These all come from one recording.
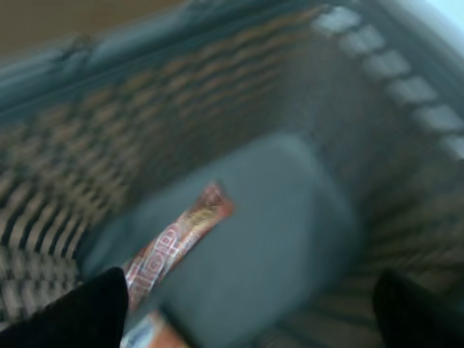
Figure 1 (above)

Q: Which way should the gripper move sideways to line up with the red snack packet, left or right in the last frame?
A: Left
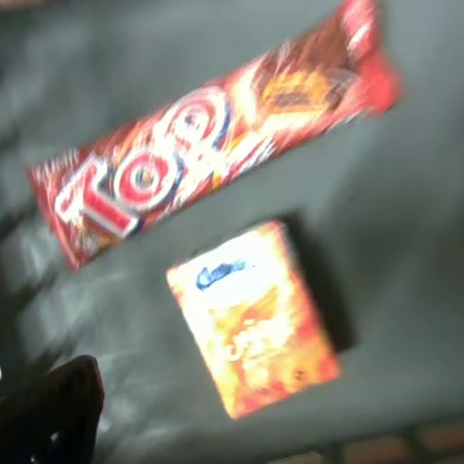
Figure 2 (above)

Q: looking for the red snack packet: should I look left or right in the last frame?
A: Left
